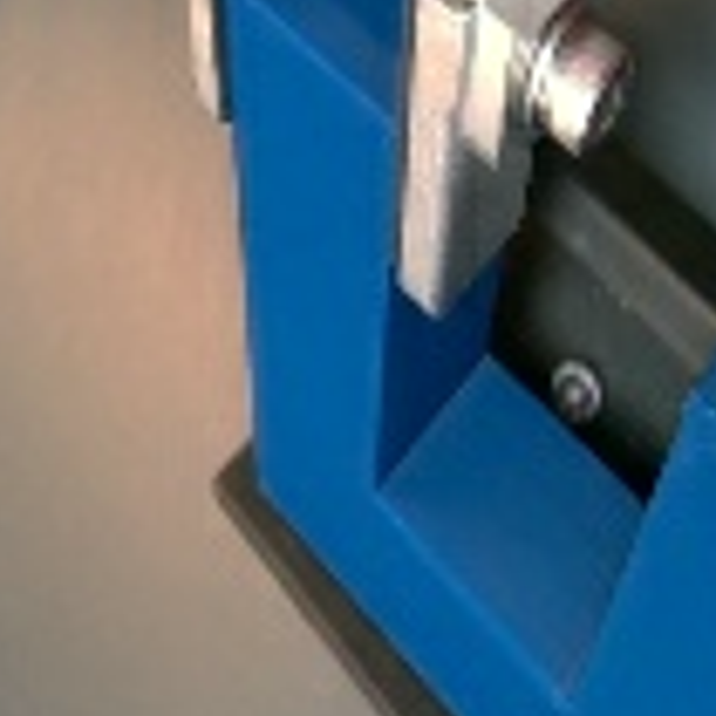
The distance between the camera and the surface at (207, 433) comes out to 268 mm.
From the lens, the surface at (44, 37) is about 289 mm away.
A straight line from the surface at (685, 596) to the surface at (521, 132) would be 46 mm long.
Of the surface at (167, 337) and the surface at (685, 596), the one with the larger depth is the surface at (167, 337).
Ranking the surface at (521, 132) and the surface at (207, 221) by depth, the farther comes out as the surface at (207, 221).
